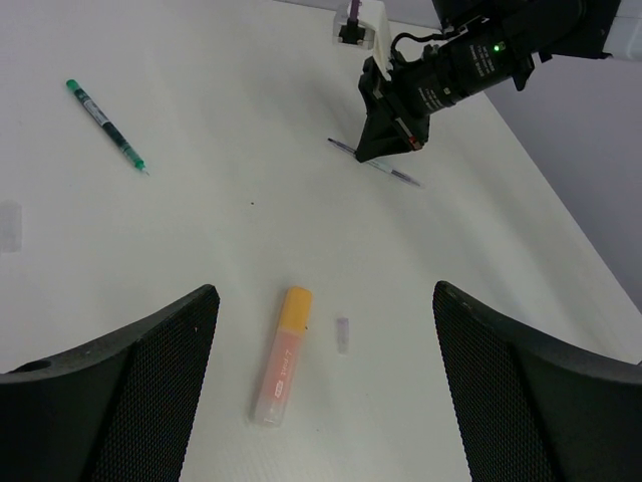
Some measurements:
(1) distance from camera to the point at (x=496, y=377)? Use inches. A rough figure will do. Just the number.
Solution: 4
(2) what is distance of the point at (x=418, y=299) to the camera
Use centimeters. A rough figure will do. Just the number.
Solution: 43
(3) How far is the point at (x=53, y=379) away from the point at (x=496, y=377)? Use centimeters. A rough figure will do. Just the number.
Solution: 9
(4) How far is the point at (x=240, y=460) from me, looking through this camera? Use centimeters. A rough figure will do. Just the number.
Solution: 29
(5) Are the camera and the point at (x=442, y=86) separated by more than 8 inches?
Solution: Yep.
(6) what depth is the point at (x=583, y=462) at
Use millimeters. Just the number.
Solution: 65
